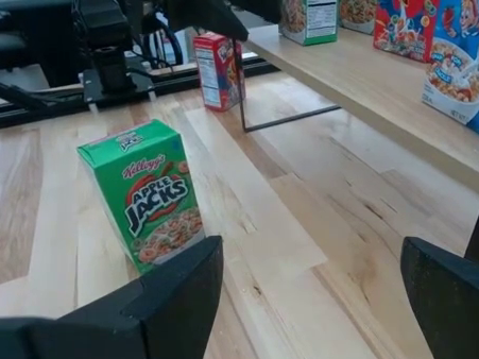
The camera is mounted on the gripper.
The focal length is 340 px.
When the red cereal box at (404, 16) is moved to the green cereal box at (135, 159), does it go right or left in the photo?
Answer:
left
which way does the red cereal box at (404, 16) move in the image to get to the green cereal box at (135, 159), up or down?
Answer:
down
